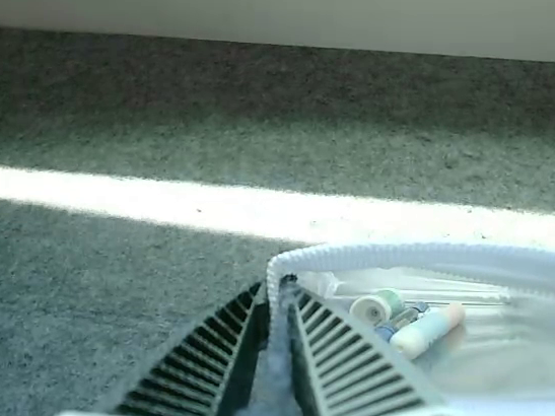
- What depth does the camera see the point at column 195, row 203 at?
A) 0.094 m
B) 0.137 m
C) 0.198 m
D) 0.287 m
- D
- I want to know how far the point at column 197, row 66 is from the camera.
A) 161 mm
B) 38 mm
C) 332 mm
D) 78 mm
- C
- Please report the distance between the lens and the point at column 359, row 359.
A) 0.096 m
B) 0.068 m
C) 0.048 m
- A
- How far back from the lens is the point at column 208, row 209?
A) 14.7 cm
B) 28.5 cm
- B
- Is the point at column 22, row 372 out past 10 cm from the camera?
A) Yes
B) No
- A
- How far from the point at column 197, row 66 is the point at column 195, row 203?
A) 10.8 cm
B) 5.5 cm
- A
